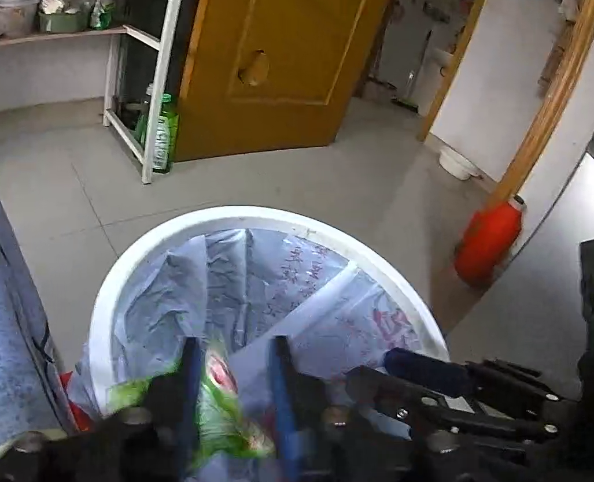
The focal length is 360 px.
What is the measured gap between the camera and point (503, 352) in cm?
66.1

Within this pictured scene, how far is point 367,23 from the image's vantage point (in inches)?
47.88

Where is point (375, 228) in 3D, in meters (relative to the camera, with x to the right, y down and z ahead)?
(0.269, -0.043, 1.190)

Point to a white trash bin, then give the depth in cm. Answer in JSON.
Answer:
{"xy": [401, 286], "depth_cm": 28.5}

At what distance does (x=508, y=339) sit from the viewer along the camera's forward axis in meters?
0.652

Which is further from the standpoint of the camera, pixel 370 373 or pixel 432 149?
pixel 432 149

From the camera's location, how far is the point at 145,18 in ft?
2.633

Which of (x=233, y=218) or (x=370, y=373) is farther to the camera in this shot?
(x=233, y=218)

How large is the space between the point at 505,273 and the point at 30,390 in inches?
30.55

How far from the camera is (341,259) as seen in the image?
0.995 ft

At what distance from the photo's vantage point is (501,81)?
188.1 centimetres

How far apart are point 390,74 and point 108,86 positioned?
2669mm

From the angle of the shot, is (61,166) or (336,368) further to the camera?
(61,166)

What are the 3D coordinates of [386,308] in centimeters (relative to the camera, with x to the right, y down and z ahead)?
(7.7, 5.6, 29.4)

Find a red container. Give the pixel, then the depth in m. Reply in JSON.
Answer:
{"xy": [487, 240], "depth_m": 1.016}

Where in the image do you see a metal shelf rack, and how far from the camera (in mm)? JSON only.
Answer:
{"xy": [146, 32], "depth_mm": 801}

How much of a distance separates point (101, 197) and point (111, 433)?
91.2 centimetres

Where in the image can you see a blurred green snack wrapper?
[221,413]

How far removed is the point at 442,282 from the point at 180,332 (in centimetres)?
99.0

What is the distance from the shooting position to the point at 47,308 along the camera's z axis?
544mm

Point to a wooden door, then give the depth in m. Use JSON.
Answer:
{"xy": [285, 8], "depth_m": 0.936}

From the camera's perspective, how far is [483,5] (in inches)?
67.73
